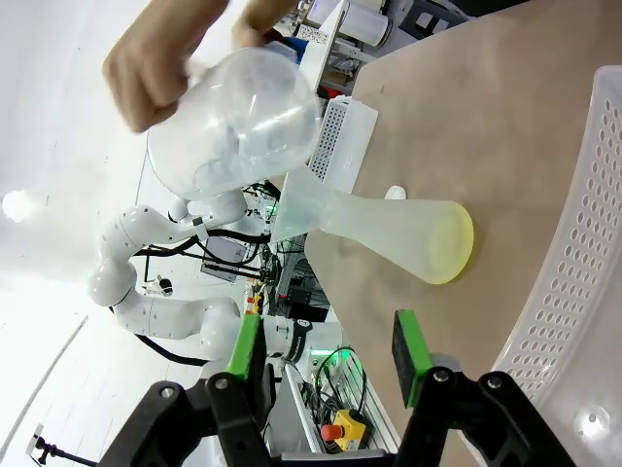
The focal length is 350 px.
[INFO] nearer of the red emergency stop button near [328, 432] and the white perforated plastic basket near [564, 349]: The white perforated plastic basket
